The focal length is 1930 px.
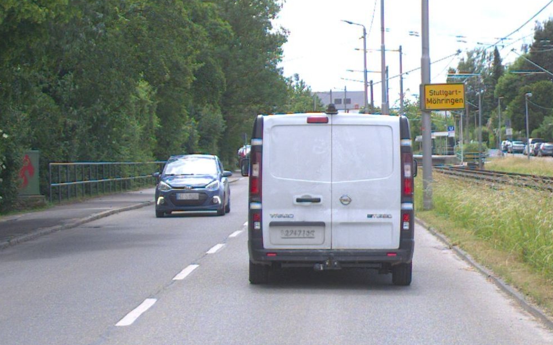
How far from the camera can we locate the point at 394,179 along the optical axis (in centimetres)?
2049

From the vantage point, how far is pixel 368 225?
2047cm

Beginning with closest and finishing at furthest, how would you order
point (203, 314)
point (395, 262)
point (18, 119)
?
1. point (203, 314)
2. point (395, 262)
3. point (18, 119)

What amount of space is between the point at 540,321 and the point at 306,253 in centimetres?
327

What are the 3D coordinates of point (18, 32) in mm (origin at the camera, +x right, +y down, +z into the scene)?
(-4540, -2451, 34327)

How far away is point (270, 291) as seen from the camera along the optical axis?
2111cm

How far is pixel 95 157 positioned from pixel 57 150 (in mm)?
11656

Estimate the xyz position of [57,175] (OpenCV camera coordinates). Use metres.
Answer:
(-6.23, 0.08, 55.40)

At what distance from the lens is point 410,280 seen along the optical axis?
21121 millimetres

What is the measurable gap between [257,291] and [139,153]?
176 ft

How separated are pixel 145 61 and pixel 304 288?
41082 millimetres

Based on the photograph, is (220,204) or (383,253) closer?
(383,253)

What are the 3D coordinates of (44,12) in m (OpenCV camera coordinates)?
(-3.65, -2.51, 30.65)

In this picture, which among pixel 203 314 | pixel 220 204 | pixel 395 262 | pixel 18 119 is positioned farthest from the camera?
pixel 18 119

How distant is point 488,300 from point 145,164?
56.2 meters

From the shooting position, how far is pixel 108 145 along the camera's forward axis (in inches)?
2639

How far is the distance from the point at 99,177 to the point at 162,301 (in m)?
45.5

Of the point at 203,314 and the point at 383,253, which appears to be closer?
the point at 203,314

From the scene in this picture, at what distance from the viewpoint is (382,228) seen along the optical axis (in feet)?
67.1

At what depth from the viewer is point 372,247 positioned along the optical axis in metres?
20.5

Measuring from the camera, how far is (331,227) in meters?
20.5

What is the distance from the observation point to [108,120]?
227 feet

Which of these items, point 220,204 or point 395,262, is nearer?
point 395,262
